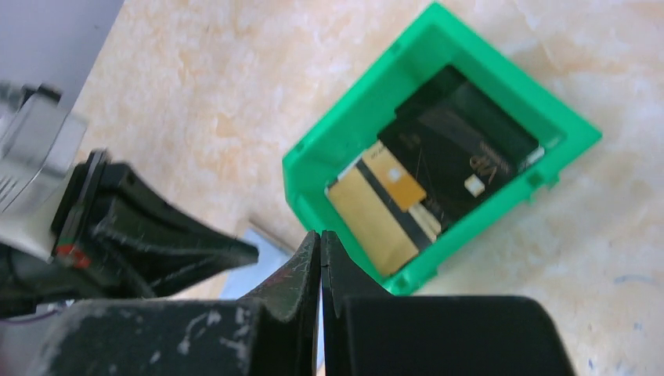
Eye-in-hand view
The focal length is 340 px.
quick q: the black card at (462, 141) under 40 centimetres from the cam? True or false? True
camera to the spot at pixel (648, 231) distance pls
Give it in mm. 202 millimetres
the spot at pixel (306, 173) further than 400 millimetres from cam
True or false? False
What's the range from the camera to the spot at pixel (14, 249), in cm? 18.9 centimetres
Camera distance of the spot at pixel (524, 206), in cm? 23.5 centimetres
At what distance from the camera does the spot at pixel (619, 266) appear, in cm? 20.7 centimetres
